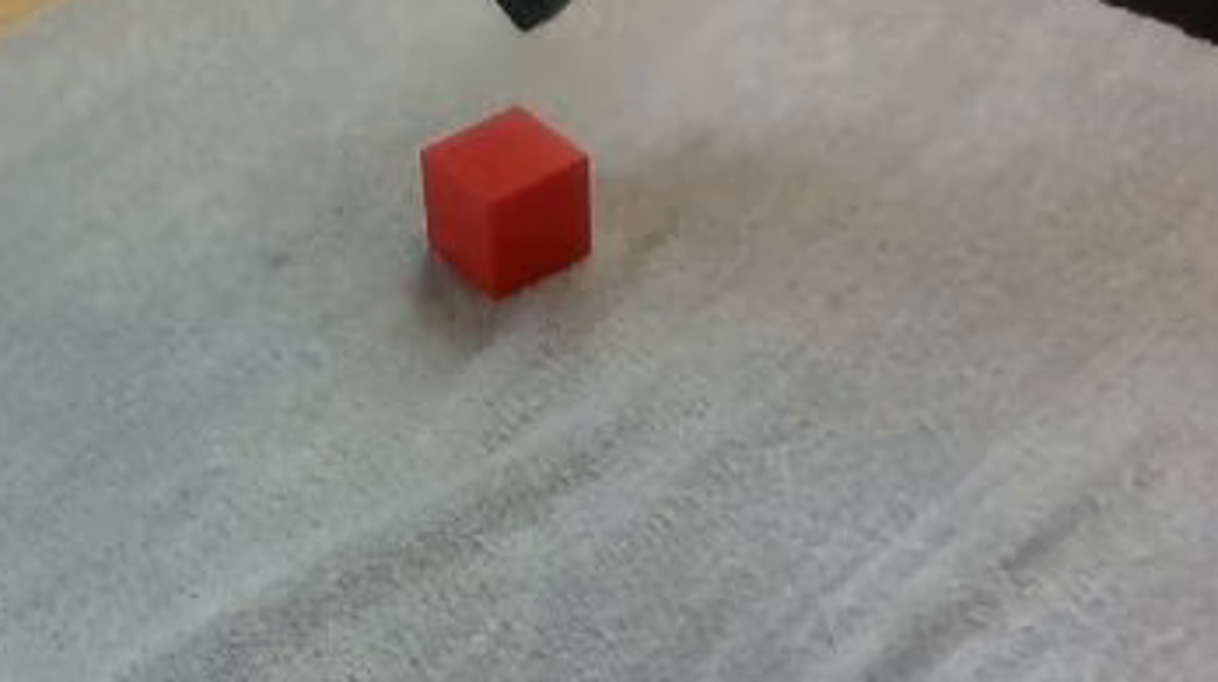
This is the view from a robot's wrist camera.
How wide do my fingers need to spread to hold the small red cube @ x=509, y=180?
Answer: about 2.1 in
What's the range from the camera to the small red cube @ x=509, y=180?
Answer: about 24.8 in
